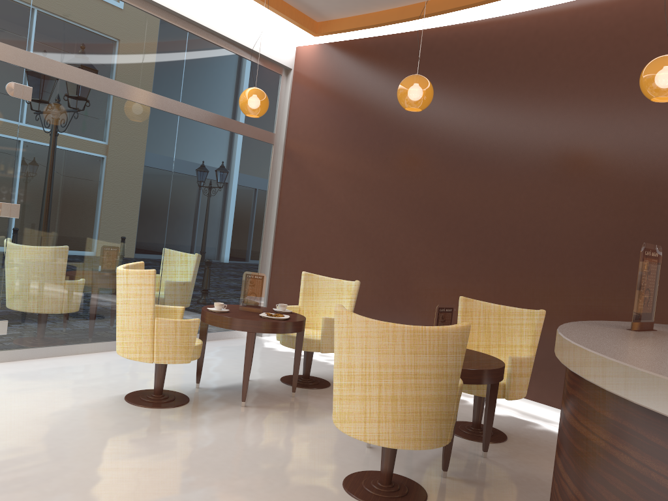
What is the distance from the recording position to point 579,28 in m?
5.25

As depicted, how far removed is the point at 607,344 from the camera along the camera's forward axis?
82.0 inches

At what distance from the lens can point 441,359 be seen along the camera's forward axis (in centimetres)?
289

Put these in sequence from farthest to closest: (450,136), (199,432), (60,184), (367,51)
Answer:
1. (367,51)
2. (450,136)
3. (60,184)
4. (199,432)

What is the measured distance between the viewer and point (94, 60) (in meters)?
5.35

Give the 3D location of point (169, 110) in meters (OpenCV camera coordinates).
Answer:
(-1.73, -1.47, 6.08)

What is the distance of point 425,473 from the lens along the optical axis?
140 inches

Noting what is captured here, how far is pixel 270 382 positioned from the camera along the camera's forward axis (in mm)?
5298

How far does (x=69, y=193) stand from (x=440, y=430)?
4.03 metres

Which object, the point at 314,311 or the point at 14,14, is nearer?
the point at 14,14

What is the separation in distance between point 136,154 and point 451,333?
4135 millimetres

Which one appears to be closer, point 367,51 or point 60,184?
point 60,184

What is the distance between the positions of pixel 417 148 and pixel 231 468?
4.17m

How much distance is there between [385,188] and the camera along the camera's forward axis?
660 centimetres

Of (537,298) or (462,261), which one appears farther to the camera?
(462,261)

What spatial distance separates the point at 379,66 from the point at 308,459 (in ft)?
15.5

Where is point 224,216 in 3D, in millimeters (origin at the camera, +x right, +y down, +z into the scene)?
(-1302, -400, 6894)

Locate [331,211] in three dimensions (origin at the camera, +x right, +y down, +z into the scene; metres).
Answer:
(-0.03, -0.48, 7.04)

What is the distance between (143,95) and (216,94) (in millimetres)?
1002

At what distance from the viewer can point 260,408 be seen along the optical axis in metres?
4.50

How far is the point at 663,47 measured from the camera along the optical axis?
467cm

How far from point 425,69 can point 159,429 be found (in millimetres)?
4620

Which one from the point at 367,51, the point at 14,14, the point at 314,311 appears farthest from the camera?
the point at 367,51
